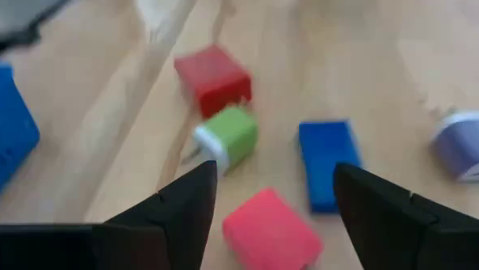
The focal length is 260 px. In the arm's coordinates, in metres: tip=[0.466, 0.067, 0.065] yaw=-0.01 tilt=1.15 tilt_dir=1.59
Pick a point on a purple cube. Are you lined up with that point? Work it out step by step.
Purple cube: at (471, 144)
Spot straight below the gripper: (273, 205)
Offset right in the image ≈ 0.121 m
Offset up in the image ≈ 0.037 m
Image right, in the arm's axes = (cos(yaw), sin(yaw)) = (cos(-0.01), sin(-0.01)) = (1.000, -0.010)
Image up, in the arm's axes = (-sin(yaw), cos(yaw)) = (0.010, 1.000)
Move = offset right · image right + offset up · image up = 0.121 · (1.000, -0.010) + 0.037 · (0.010, 1.000) = (0.121, 0.036) m
Goal = tip + move = (0.466, 0.067) + (0.121, 0.036) = (0.587, 0.103) m
Length of the move = √(0.121² + 0.036²) = 0.126 m
Lined up (within 0.02 m)? 0.126 ≥ 0.02, so no
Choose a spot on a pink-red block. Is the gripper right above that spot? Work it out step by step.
Pink-red block: at (271, 234)
Spot straight below the gripper: (273, 205)
Offset right in the image ≈ -0.001 m
Offset up in the image ≈ -0.014 m
Image right, in the arm's axes = (cos(yaw), sin(yaw)) = (cos(-0.01), sin(-0.01)) = (1.000, -0.010)
Image up, in the arm's axes = (-sin(yaw), cos(yaw)) = (0.010, 1.000)
Move = offset right · image right + offset up · image up = -0.001 · (1.000, -0.010) + (-0.014) · (0.010, 1.000) = (-0.001, -0.014) m
Goal = tip + move = (0.466, 0.067) + (-0.001, -0.014) = (0.465, 0.053) m
Length of the move = √((-0.001)² + (-0.014)²) = 0.014 m
Lined up (within 0.02 m)? 0.014 < 0.02, so yes
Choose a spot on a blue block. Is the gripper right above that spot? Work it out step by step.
Blue block: at (328, 164)
Spot straight below the gripper: (273, 205)
Offset right in the image ≈ 0.037 m
Offset up in the image ≈ 0.033 m
Image right, in the arm's axes = (cos(yaw), sin(yaw)) = (cos(-0.01), sin(-0.01)) = (1.000, -0.010)
Image up, in the arm's axes = (-sin(yaw), cos(yaw)) = (0.010, 1.000)
Move = offset right · image right + offset up · image up = 0.037 · (1.000, -0.010) + 0.033 · (0.010, 1.000) = (0.037, 0.033) m
Goal = tip + move = (0.466, 0.067) + (0.037, 0.033) = (0.503, 0.100) m
Length of the move = √(0.037² + 0.033²) = 0.050 m
Lined up (within 0.02 m)? 0.050 ≥ 0.02, so no
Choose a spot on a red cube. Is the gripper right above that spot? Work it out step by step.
Red cube: at (212, 79)
Spot straight below the gripper: (273, 205)
Offset right in the image ≈ -0.040 m
Offset up in the image ≈ 0.104 m
Image right, in the arm's axes = (cos(yaw), sin(yaw)) = (cos(-0.01), sin(-0.01)) = (1.000, -0.010)
Image up, in the arm's axes = (-sin(yaw), cos(yaw)) = (0.010, 1.000)
Move = offset right · image right + offset up · image up = -0.040 · (1.000, -0.010) + 0.104 · (0.010, 1.000) = (-0.039, 0.104) m
Goal = tip + move = (0.466, 0.067) + (-0.039, 0.104) = (0.427, 0.171) m
Length of the move = √((-0.039)² + 0.104²) = 0.111 m
Lined up (within 0.02 m)? 0.111 ≥ 0.02, so no
